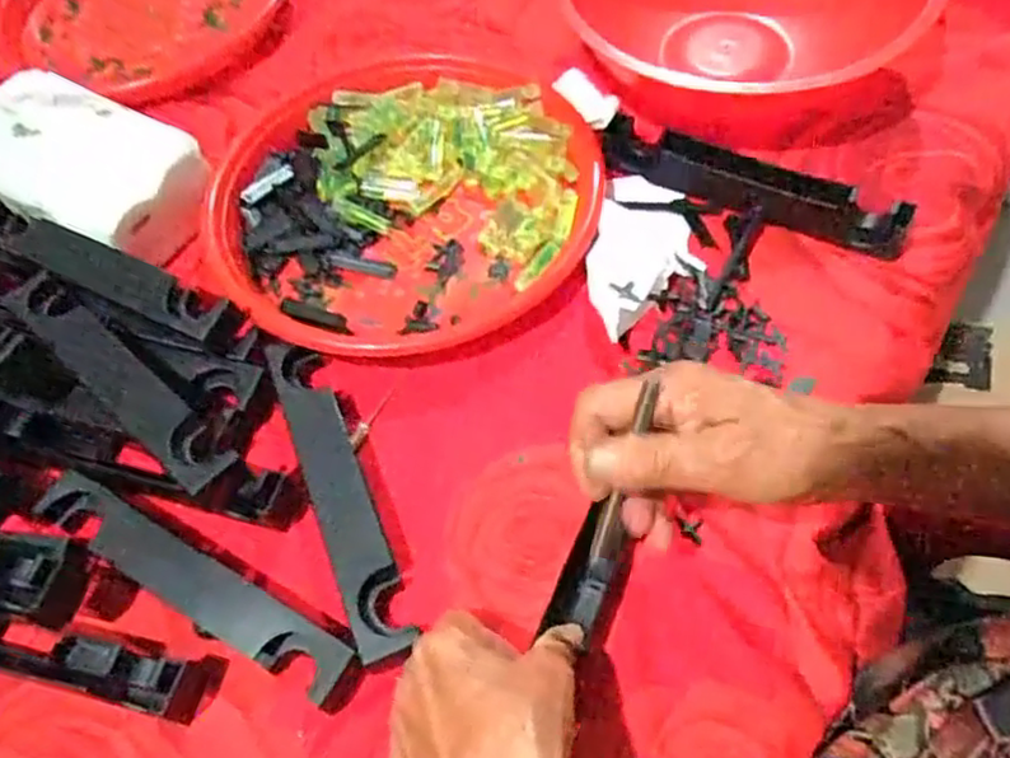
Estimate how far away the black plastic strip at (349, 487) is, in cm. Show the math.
Opposite edges: (292, 346), (392, 656)
Real size ≈ 17.3 cm
Apparent size = √((392 - 292)² + (656 - 346)²) = 326 px
Focal length ≈ 800 px
Depth = focal length × real size / apparent size = 800 × 17.3 / 326 = 42.5 cm
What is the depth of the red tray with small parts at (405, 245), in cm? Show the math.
Opposite edges: (204, 205), (601, 205)
Real size ≈ 26.2 cm
Apparent size = 601 - 204 = 397 px
Depth = focal length × real size / apparent size = 800 × 26.2 / 397 = 52.8 cm
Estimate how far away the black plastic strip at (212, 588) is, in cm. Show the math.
Opposite edges: (48, 489), (342, 681)
Real size ≈ 17.6 cm
Apparent size = √((342 - 48)² + (681 - 489)²) = 351 px
Depth = focal length × real size / apparent size = 800 × 17.6 / 351 = 40.1 cm
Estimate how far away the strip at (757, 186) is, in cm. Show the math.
Opposite edges: (602, 139), (907, 235)
Real size ≈ 20.0 cm
Apparent size = √((907 - 602)² + (235 - 139)²) = 320 px
Depth = focal length × real size / apparent size = 800 × 20.0 / 320 = 50.0 cm
